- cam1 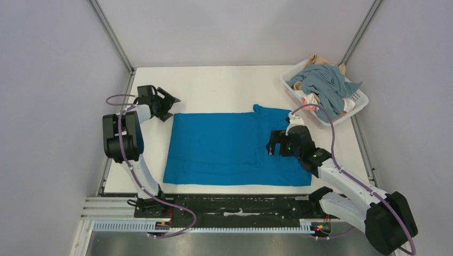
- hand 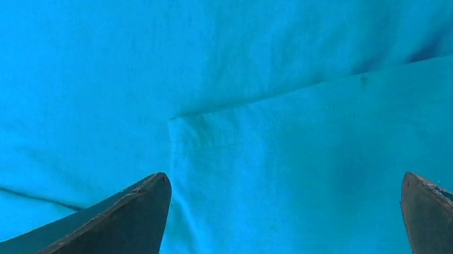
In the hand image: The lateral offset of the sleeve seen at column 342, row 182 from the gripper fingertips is 2.9 cm to the right.
